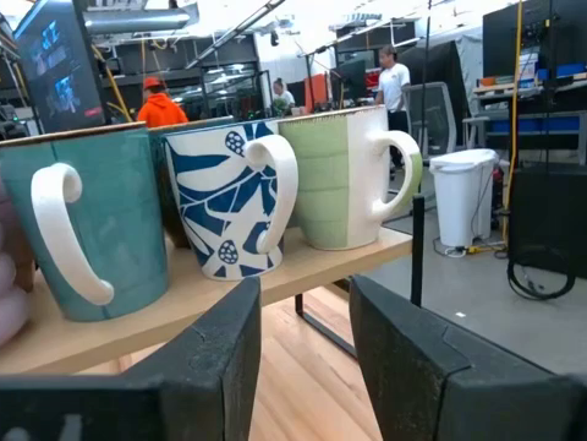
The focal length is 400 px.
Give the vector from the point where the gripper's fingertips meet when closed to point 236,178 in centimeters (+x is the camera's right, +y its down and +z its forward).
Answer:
(-4.2, -4.6, 14.9)

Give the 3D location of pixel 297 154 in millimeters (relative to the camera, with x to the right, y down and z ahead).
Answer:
(3, -48, 290)

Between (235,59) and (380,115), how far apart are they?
4490 mm

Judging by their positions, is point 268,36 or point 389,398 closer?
point 389,398

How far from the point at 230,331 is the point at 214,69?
4612mm

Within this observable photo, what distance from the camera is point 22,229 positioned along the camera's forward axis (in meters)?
0.253

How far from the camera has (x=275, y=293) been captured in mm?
271

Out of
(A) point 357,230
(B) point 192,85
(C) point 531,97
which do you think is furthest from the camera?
(B) point 192,85

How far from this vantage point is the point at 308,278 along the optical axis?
282 millimetres

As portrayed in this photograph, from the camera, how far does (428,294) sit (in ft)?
6.726

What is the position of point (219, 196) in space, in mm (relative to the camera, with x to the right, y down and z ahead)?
(-49, -16, 260)

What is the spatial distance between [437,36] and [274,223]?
15.579 feet

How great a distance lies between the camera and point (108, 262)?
0.239m

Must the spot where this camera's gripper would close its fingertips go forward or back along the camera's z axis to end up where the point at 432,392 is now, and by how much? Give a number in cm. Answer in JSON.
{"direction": "back", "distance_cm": 4.3}

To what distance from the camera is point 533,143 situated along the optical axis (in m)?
2.709

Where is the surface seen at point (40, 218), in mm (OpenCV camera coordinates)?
(-124, -1, 187)

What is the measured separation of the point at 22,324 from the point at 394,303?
0.814 feet

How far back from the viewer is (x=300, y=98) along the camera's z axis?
4621 millimetres

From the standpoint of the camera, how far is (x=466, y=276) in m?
2.189

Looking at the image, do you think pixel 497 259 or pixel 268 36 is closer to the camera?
pixel 497 259

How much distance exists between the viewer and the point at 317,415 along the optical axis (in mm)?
344

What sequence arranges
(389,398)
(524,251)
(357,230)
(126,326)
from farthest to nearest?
(524,251)
(357,230)
(126,326)
(389,398)

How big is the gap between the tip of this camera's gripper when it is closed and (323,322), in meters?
0.399

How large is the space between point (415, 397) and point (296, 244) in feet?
0.858

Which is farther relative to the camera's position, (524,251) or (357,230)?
(524,251)

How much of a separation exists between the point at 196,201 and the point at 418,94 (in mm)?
3142

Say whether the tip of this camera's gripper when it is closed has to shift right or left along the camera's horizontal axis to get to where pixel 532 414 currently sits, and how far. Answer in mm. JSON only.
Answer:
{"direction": "right", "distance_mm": 22}
